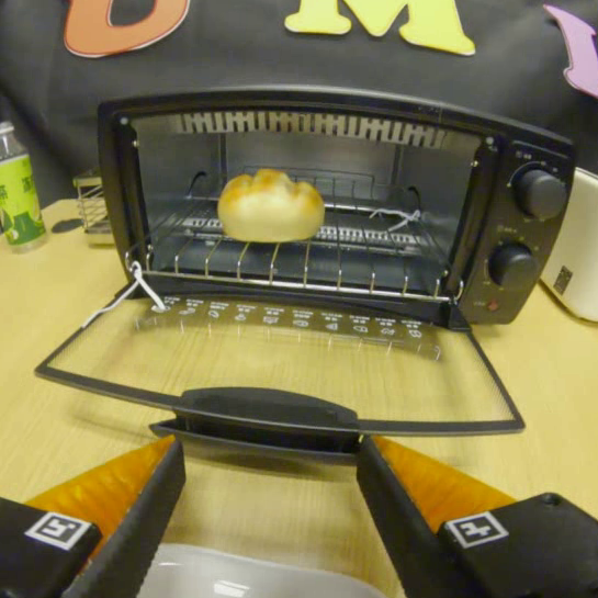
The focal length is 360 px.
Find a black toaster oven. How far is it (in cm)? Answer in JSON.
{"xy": [431, 245], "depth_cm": 28.8}
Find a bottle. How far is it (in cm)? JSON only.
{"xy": [7, 159], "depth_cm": 31.8}
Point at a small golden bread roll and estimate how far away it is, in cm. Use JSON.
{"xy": [270, 206], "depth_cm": 22.2}
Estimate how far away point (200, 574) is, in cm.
11.5
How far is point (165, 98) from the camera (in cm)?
18.1
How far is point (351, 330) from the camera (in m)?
0.278
